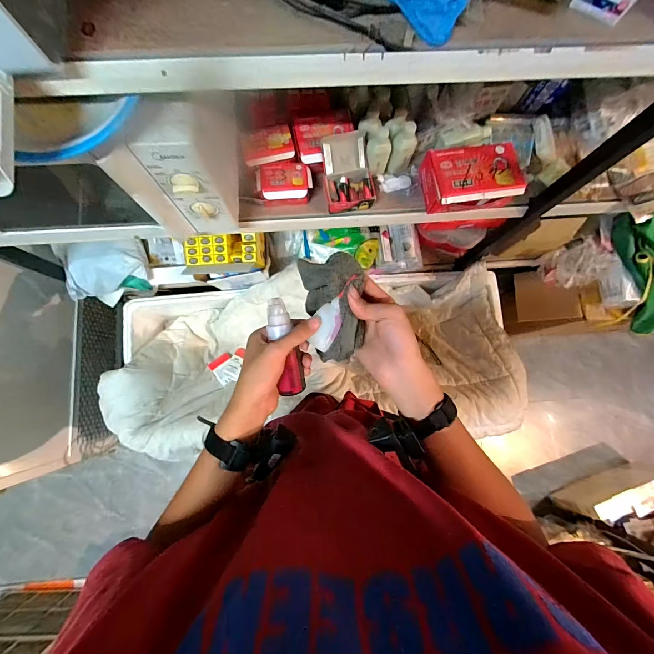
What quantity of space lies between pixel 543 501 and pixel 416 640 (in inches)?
76.48

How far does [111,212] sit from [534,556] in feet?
4.521

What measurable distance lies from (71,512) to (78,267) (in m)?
1.340

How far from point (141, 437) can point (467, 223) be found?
1.193m

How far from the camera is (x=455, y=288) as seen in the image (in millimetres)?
1041

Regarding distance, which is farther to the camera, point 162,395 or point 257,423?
point 162,395

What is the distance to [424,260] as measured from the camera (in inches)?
43.61

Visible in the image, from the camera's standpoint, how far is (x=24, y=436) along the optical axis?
1.023m

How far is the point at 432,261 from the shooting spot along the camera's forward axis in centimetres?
109.5

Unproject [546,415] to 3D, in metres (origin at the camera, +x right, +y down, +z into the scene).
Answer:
(1.152, 0.465, 1.678)

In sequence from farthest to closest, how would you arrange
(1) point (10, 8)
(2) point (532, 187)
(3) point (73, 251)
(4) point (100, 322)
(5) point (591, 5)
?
1. (4) point (100, 322)
2. (3) point (73, 251)
3. (2) point (532, 187)
4. (5) point (591, 5)
5. (1) point (10, 8)

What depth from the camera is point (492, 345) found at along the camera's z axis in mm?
1049

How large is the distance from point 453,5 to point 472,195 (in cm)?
35.8

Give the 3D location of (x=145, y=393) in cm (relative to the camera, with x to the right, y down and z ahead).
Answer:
(-55.5, 20.4, 97.5)

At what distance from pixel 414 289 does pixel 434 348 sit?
0.225 meters

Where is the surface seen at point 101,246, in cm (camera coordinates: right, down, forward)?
(-63.4, -22.7, 89.8)

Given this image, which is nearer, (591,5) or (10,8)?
(10,8)

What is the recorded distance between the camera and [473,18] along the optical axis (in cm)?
33.9

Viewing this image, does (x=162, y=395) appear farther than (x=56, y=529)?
No

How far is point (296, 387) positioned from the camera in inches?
16.18

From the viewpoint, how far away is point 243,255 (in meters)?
0.825

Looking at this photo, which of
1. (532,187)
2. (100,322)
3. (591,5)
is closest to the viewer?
(591,5)

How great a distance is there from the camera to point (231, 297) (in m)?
1.064
